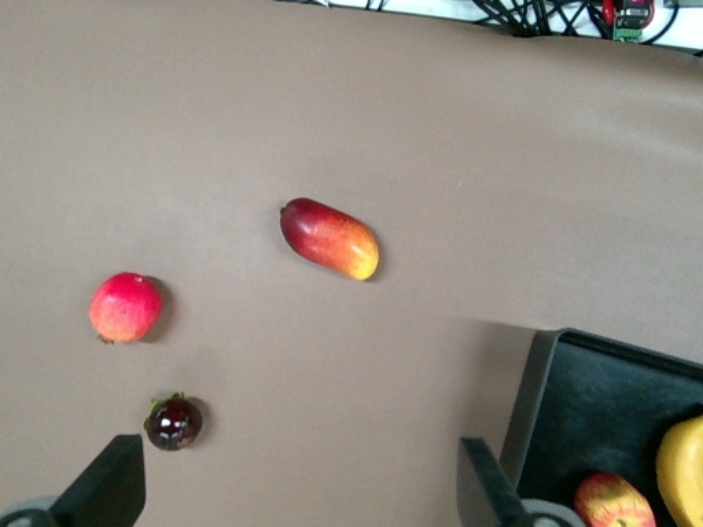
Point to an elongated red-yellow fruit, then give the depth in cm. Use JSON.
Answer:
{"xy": [330, 239], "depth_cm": 56.9}

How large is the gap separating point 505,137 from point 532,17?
0.467 ft

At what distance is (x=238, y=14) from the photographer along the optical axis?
64.3cm

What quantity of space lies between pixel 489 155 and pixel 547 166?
6.5 centimetres

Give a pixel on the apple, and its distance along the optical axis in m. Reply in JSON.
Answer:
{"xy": [614, 509], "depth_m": 0.525}

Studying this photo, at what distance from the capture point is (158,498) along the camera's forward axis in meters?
0.63

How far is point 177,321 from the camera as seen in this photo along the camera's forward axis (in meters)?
0.64

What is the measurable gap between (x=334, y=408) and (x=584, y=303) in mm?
306

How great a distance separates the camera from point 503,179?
0.61 meters

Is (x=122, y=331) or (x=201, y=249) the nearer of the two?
(x=122, y=331)

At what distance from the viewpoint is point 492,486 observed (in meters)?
0.12

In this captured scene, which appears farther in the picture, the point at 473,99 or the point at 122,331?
the point at 473,99

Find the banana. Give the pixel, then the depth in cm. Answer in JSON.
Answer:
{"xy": [700, 492], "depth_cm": 54.8}

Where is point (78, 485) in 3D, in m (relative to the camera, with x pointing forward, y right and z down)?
(0.118, -0.062, 0.050)

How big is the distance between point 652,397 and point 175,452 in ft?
1.80

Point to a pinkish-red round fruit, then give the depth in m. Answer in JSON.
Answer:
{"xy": [127, 309], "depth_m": 0.574}

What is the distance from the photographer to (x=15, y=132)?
2.162 feet

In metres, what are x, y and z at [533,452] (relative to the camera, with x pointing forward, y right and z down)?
(0.598, 0.203, 0.211)

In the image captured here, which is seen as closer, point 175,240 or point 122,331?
point 122,331

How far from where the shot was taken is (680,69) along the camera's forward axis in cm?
60.2

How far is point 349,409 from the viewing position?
0.62m

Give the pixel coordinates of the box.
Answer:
(549, 409)

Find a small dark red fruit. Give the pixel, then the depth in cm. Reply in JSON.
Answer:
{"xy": [175, 420], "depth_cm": 58.5}
